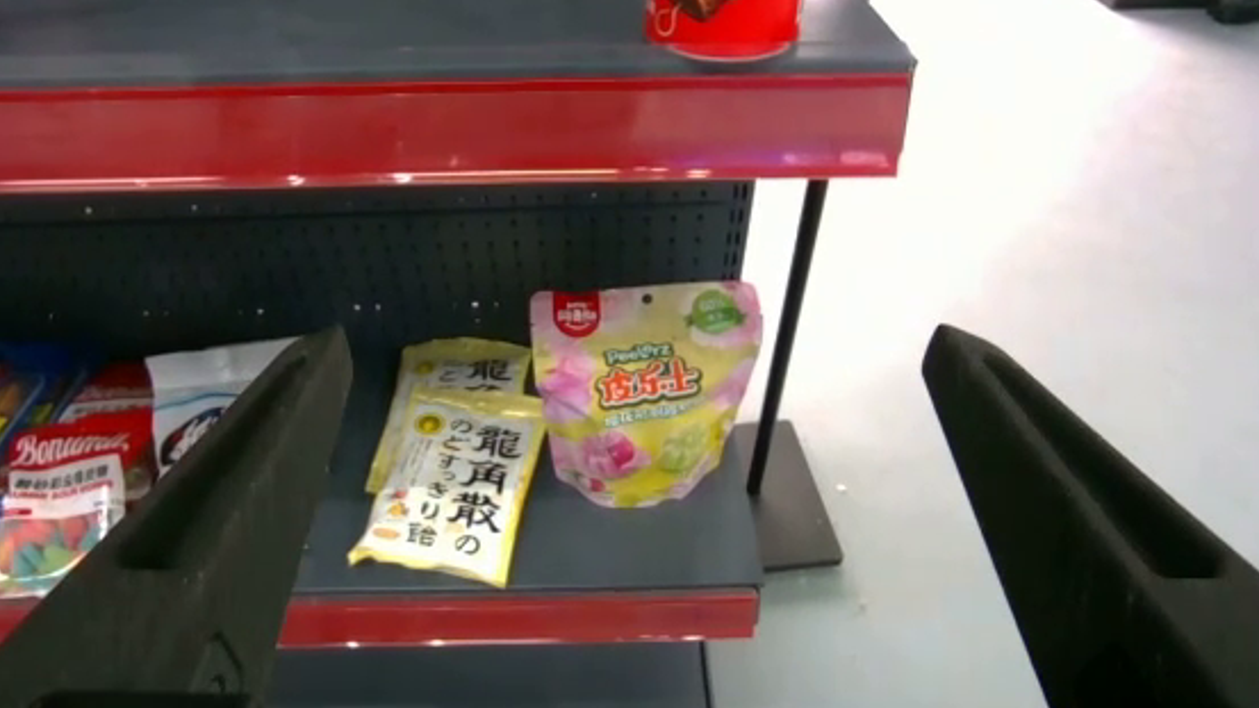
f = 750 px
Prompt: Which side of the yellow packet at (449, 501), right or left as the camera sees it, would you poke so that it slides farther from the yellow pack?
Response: right

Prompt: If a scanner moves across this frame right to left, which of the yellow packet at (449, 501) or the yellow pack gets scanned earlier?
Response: the yellow pack

